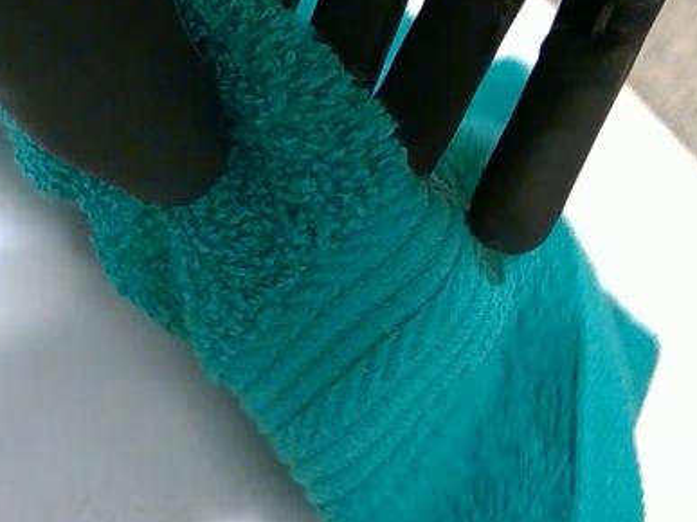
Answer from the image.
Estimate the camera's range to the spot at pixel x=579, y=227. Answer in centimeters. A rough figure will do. 36 cm
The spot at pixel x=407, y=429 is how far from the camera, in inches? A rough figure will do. 5 in
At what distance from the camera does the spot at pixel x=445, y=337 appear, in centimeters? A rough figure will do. 13 cm
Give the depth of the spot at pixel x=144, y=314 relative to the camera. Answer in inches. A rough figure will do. 7 in
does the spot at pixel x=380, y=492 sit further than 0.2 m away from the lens no
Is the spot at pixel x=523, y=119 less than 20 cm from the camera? yes
